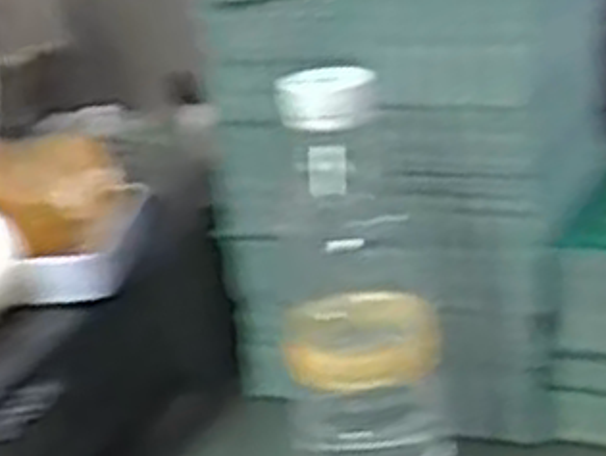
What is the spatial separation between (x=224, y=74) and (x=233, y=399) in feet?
0.634

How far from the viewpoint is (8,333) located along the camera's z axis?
64.3cm

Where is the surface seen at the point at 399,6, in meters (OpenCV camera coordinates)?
(0.046, -0.107, 0.667)

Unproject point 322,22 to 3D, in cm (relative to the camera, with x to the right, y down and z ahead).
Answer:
(1.0, -10.4, 69.8)

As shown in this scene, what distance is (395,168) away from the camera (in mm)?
696

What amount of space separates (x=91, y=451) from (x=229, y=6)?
241 millimetres

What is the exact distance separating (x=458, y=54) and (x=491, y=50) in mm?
18

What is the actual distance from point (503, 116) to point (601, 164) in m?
0.124

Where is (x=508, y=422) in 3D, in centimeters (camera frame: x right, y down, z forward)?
(10.9, 10.2, 72.2)

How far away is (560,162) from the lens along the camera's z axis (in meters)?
0.700

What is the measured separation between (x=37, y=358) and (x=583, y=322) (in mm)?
270

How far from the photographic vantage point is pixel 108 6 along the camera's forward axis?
192.9cm

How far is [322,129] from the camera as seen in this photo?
581 mm

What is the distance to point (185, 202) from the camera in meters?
0.796

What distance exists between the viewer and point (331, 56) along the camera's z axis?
70.5 centimetres

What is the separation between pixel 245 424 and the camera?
0.805 meters

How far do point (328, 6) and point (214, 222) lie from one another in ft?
0.496

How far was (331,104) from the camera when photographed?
578mm
